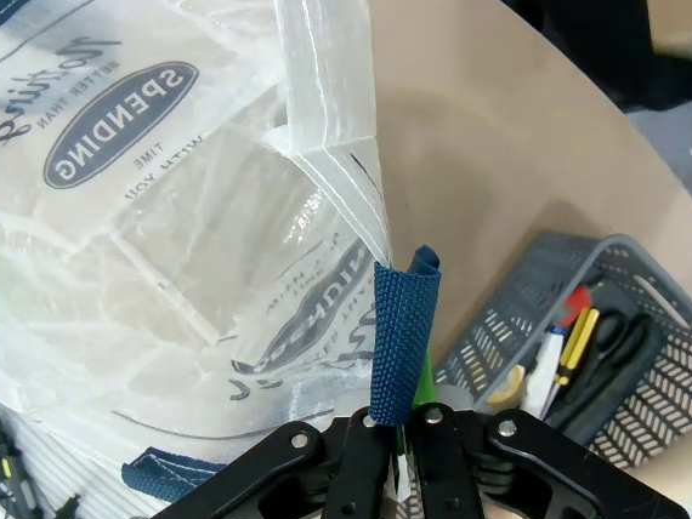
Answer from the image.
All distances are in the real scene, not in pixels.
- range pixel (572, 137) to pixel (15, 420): 37.5 inches.
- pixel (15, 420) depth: 24.0 inches.
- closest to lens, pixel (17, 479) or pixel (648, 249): Pixel (648, 249).
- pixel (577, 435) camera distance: 16.3 inches.
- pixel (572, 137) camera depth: 14.2 inches.
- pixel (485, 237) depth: 15.0 inches.
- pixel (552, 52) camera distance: 13.6 inches.
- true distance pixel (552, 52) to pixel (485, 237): 7.4 inches.
